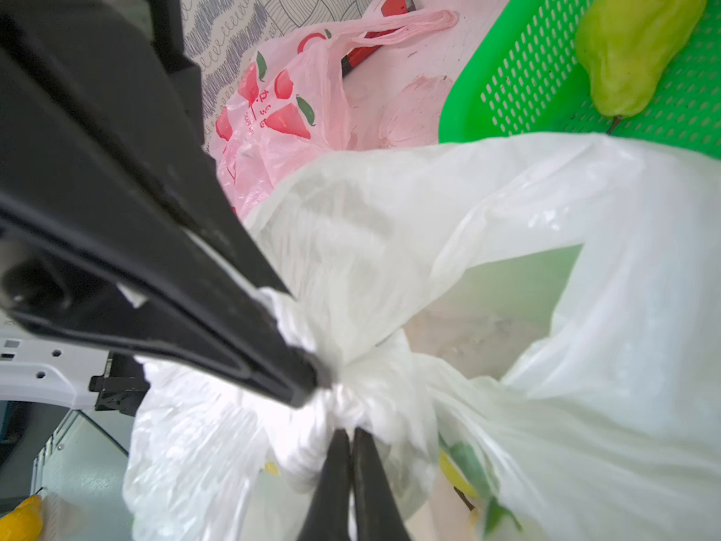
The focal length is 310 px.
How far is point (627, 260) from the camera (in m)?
0.07
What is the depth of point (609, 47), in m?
0.22
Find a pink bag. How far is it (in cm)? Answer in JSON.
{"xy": [283, 121], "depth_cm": 33.5}
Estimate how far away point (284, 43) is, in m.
0.40
